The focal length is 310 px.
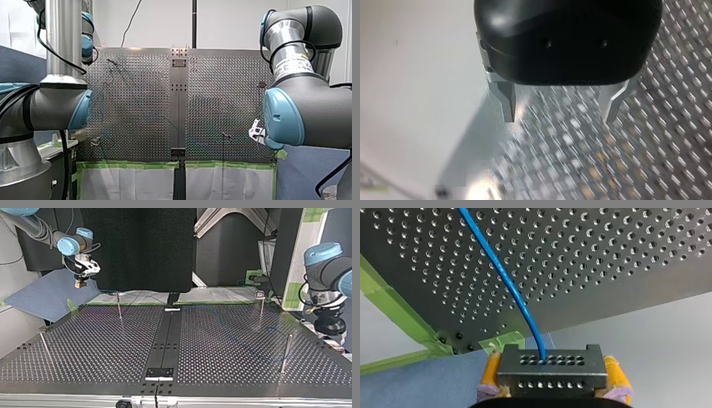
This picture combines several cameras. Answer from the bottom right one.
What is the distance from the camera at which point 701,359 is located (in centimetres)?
74.6

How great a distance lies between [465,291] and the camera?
0.402 meters

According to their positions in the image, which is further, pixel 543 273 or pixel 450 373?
pixel 450 373

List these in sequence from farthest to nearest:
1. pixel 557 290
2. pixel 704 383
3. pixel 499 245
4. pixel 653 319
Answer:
pixel 704 383
pixel 653 319
pixel 557 290
pixel 499 245

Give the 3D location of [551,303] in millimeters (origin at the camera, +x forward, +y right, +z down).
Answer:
(410, 21, -6)

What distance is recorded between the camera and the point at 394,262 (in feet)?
1.228

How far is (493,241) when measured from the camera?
1.136ft

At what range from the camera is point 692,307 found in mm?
689

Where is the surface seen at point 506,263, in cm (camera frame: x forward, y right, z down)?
(36.8, -3.4, -5.2)

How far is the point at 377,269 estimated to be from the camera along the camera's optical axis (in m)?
0.383

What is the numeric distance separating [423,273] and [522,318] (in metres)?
0.140

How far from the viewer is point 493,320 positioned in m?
0.440

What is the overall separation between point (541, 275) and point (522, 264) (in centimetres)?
2.8

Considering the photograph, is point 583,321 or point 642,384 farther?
point 642,384

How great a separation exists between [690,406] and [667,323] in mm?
222

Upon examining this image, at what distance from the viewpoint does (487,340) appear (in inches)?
18.57

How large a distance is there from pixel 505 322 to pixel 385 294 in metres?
0.161

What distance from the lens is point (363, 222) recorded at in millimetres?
339

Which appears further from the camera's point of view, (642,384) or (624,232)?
(642,384)

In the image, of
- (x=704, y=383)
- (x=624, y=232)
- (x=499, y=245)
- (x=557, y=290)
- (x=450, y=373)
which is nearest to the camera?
(x=624, y=232)

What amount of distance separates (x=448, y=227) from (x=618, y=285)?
0.694 ft

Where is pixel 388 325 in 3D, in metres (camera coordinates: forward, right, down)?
(0.461, -0.216, 0.026)

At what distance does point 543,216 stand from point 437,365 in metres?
0.435
